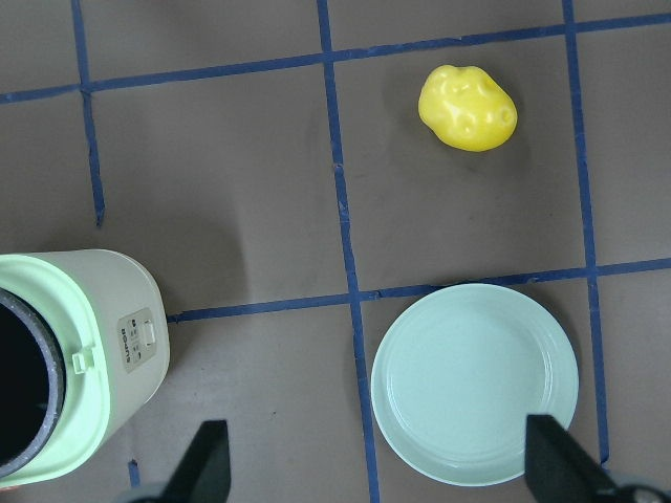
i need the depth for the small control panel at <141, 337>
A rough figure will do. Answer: 408 millimetres
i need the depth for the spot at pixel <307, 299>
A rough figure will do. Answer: 497 millimetres
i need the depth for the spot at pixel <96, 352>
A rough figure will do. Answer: 341 millimetres
